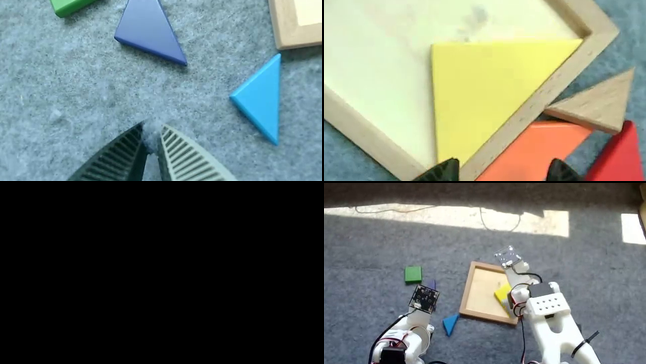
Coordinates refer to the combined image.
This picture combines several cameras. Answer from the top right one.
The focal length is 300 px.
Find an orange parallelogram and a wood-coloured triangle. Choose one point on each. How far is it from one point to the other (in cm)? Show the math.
Orange parallelogram: pixel (524, 158), depth ~ 14.5 cm
Wood-coloured triangle: pixel (598, 107), depth ~ 13.8 cm
Difference in the image plane ~ 4.1 cm
Depth difference = 14.5 - 13.8 = 0.7 cm
Distance = sqrt(difference in the image plane**2 + depth difference**2) = sqrt(4.1**2 + 0.7**2) = 4.2 cm
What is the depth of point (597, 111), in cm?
13.8
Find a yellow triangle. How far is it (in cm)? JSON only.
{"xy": [484, 93], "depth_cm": 13.7}
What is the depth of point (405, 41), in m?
0.136
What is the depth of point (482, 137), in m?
0.141
